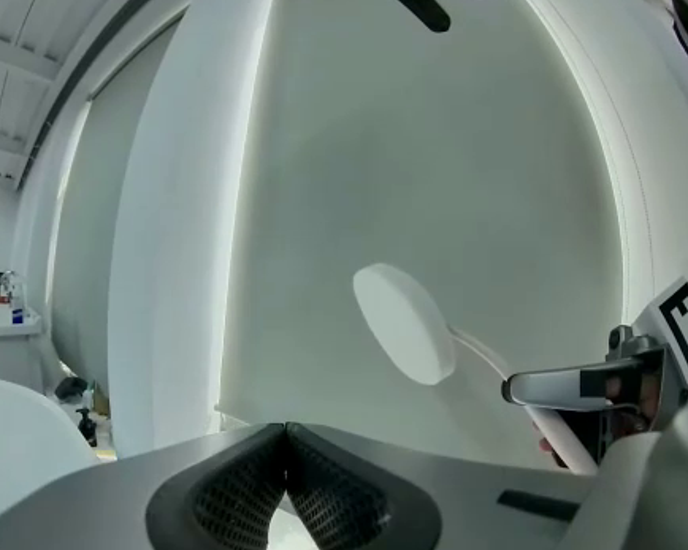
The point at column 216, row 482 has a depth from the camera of 5.1 centimeters.
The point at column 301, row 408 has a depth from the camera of 41.2 centimeters.
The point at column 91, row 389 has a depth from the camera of 55.6 centimeters.
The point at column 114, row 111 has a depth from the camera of 76.5 centimeters.
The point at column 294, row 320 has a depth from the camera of 44.3 centimeters.
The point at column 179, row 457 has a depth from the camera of 5.3 centimeters.
